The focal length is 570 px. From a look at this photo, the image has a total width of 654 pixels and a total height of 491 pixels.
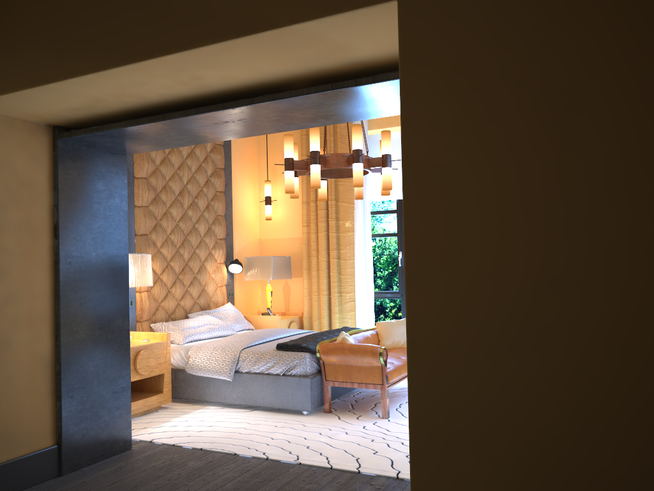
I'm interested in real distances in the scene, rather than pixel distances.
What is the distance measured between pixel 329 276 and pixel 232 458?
3.73 metres

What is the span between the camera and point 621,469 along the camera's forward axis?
169 centimetres

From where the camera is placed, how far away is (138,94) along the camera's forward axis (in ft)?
9.82

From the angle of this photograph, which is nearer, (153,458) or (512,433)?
(512,433)

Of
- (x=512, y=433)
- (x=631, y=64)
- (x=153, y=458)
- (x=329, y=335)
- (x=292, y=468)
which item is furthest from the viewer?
(x=329, y=335)

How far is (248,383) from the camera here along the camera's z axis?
16.6 ft

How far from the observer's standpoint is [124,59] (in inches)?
102

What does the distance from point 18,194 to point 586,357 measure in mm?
3170

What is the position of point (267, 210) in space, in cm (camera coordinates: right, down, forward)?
(-80, -63, 760)

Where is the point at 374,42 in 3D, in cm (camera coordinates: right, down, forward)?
(20, -90, 238)

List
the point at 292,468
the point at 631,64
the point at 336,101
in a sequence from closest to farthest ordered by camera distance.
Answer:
1. the point at 631,64
2. the point at 336,101
3. the point at 292,468

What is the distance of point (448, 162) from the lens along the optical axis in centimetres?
192

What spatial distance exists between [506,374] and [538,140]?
2.48 feet

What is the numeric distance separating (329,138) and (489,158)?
5.55 m

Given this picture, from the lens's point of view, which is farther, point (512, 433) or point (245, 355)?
point (245, 355)

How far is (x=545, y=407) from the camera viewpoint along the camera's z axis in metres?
1.78

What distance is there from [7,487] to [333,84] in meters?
2.88

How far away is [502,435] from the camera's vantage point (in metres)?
1.84

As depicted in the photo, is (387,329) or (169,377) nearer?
(169,377)

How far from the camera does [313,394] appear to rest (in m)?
4.81

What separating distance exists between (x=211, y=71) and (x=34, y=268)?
5.69 feet

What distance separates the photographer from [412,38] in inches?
78.0

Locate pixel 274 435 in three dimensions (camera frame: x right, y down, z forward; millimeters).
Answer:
(-393, 1341, 4278)
